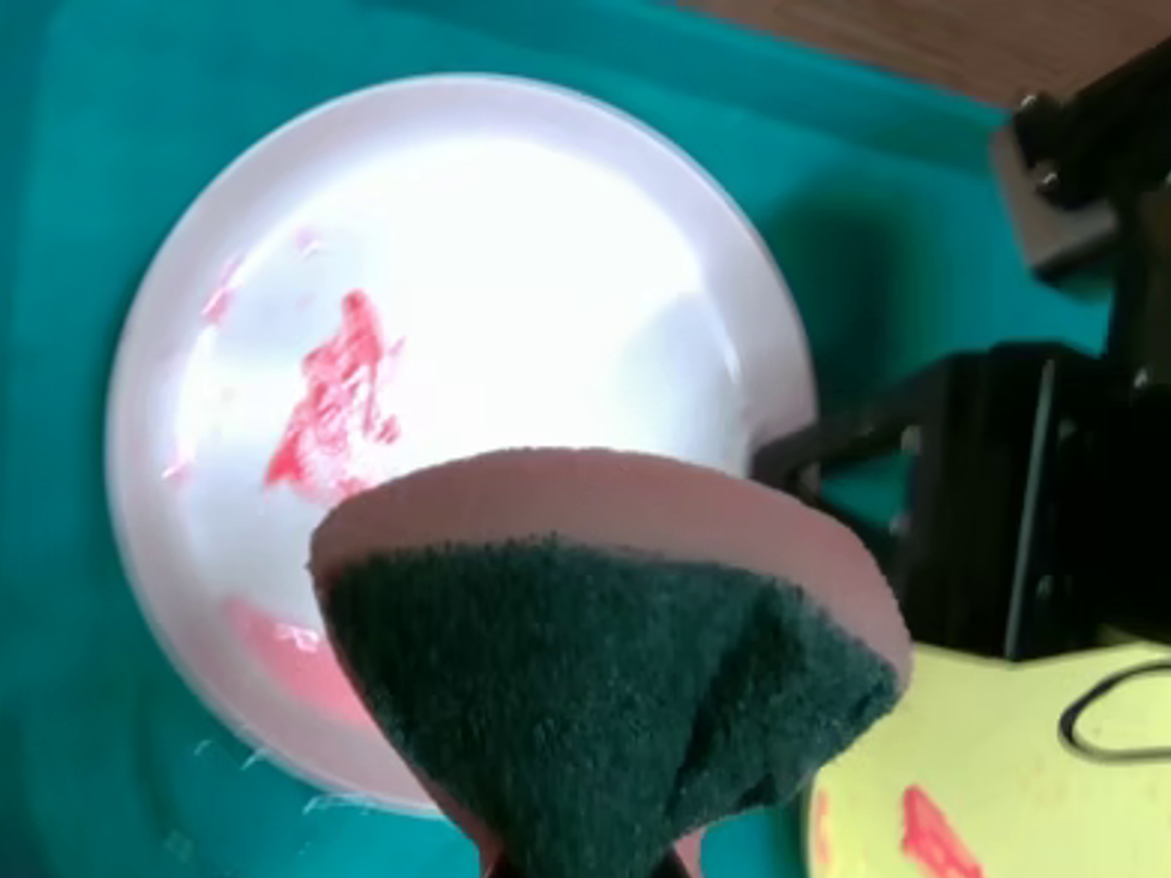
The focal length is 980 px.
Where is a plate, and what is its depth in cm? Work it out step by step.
Pixel: (465, 274)
Edge pixels: (169, 653), (667, 143)
Apparent span = √((667 - 169)² + (653 - 143)²) = 713 px
True span ≈ 18.9 cm
Depth = focal length × true span / apparent span = 980 × 18.9 / 713 = 26.0 cm
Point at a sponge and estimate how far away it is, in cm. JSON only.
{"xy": [618, 630], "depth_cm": 7.2}
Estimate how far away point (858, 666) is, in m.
0.08
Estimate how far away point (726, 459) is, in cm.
29.1
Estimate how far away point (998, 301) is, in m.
0.32
